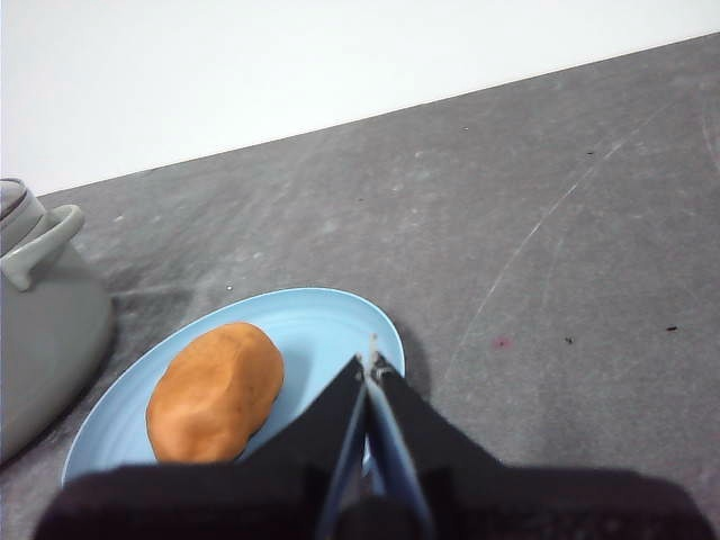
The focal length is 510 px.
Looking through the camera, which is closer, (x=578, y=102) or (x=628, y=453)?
(x=628, y=453)

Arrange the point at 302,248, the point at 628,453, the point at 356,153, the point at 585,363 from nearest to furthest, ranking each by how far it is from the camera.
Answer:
the point at 628,453, the point at 585,363, the point at 302,248, the point at 356,153

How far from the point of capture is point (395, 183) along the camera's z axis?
533mm

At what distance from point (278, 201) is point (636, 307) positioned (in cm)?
40.0

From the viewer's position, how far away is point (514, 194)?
1.448 feet

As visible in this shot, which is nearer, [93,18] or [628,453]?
[628,453]

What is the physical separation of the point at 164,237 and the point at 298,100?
1.022 feet

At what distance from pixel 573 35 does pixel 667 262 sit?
1.526 ft

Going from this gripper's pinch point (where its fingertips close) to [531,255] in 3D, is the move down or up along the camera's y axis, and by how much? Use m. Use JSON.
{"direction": "up", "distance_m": 0.035}

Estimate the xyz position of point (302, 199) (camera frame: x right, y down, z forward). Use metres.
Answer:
(-0.075, -0.078, 0.570)

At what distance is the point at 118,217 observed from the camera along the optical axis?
0.694 m

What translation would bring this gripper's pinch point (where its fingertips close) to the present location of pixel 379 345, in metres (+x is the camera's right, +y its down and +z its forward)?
(0.007, 0.021, 0.174)

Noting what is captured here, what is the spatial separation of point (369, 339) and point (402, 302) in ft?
0.164

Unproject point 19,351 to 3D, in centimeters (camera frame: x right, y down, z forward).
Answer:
(-21.5, 5.1, 31.4)

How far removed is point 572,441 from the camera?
9.30 inches

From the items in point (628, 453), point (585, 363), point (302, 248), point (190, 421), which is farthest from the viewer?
point (302, 248)

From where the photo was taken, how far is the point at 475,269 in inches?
14.47

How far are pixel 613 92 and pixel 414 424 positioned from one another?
0.587 m

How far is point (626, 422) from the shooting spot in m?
0.237

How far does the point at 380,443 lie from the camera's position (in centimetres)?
10.2

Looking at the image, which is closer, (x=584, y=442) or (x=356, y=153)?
(x=584, y=442)

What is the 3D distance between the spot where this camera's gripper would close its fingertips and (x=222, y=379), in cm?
15.0

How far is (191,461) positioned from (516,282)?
224 millimetres

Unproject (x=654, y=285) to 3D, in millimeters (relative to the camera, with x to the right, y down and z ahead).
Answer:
(169, 10, 303)

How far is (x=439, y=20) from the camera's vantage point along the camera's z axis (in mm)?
678

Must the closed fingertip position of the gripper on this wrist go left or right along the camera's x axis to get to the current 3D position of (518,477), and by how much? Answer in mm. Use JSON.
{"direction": "right", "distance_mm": 17}

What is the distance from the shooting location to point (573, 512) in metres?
0.053
